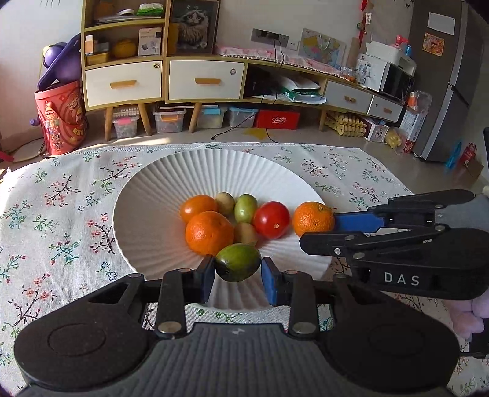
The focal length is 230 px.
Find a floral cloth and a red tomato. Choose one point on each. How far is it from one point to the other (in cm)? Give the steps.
Floral cloth: at (61, 219), depth ≈ 20.4 cm
Red tomato: at (271, 219), depth ≈ 20.3 cm
Gap across the image ≈ 23.3 cm
Depth gap = 20.4 - 20.3 = 0.1 cm
Distance = sqrt(gap across the image^2 + depth gap^2) = sqrt(23.3^2 + 0.1^2) = 23.3 cm
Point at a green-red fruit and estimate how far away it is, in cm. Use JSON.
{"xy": [245, 207], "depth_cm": 22.7}
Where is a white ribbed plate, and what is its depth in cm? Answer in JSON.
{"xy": [147, 195], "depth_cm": 21.7}
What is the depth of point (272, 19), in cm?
99.4
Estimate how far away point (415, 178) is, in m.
1.28
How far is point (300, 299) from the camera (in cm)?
7.7
